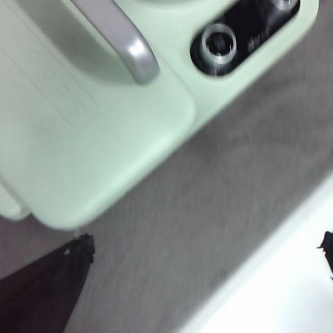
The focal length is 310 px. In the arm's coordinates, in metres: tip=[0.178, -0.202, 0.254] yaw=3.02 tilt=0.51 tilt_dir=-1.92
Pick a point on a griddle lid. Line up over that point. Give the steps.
Griddle lid: pixel (74, 125)
Where the gripper would land: (186, 222)
Offset right in the picture ≈ -0.095 m
Offset up in the picture ≈ 0.082 m
Picture right, in the arm's axes = (cos(yaw), sin(yaw)) = (cos(3.02), sin(3.02)) = (-0.993, 0.121)
Picture up, in the arm's axes = (-sin(yaw), cos(yaw)) = (-0.121, -0.993)
Move = offset right × picture right + offset up × picture up = -0.095 × (-0.993, 0.121) + 0.082 × (-0.121, -0.993) = (0.084, -0.093) m
New position = tip + move = (0.178, -0.202) + (0.084, -0.093) = (0.262, -0.295) m
Length of the move = √(0.084² + (-0.093)²) = 0.125 m
Lined up before moving (within 0.02 m)? 0.125 ≥ 0.02, so no
